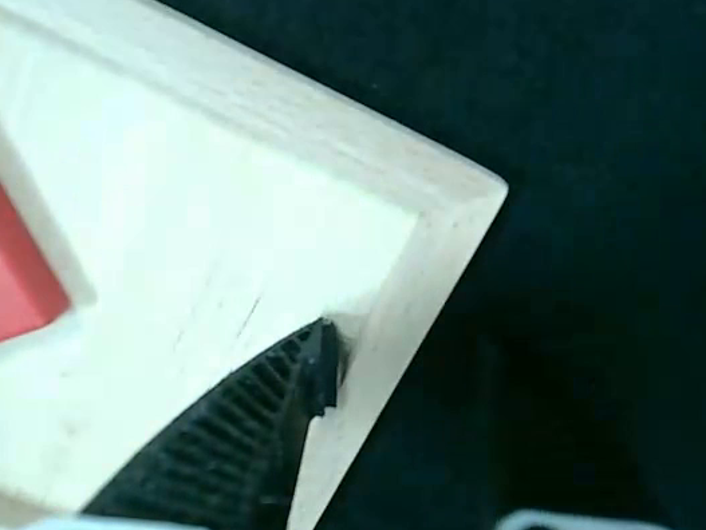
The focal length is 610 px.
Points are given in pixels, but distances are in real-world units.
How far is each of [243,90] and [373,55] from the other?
22mm

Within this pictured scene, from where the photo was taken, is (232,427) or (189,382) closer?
(232,427)

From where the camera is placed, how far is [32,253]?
0.367 feet

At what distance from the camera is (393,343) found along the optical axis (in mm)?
116

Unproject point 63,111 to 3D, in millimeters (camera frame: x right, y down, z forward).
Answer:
(-49, -26, 104)

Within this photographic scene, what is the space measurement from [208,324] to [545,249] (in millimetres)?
65

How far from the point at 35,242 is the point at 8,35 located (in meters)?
0.036

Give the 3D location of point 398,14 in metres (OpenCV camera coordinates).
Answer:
(0.007, -0.040, 0.096)

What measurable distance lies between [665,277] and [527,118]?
0.040 metres

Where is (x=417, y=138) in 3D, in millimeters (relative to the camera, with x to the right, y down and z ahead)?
(11, -21, 100)

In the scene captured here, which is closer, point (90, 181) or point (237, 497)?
point (237, 497)

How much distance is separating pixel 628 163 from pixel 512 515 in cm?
6.2

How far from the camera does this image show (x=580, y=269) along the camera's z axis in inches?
4.37

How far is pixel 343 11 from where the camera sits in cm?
9.7

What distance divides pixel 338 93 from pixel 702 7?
0.059 metres

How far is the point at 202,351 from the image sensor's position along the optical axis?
0.395 ft

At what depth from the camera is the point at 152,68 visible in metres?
0.100

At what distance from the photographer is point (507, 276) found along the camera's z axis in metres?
0.112

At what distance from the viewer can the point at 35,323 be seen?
111 millimetres

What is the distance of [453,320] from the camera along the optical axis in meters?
0.116
